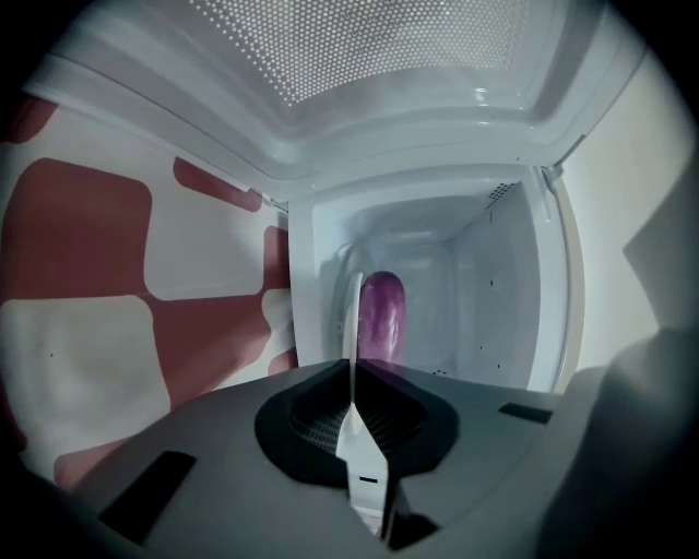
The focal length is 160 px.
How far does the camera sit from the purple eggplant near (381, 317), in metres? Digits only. 0.14
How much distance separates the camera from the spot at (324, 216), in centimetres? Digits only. 16
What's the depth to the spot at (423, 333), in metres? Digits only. 0.35
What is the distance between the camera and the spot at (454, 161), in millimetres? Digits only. 87
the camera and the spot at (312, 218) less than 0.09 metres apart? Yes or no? no
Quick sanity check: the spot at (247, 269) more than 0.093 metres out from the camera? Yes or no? yes
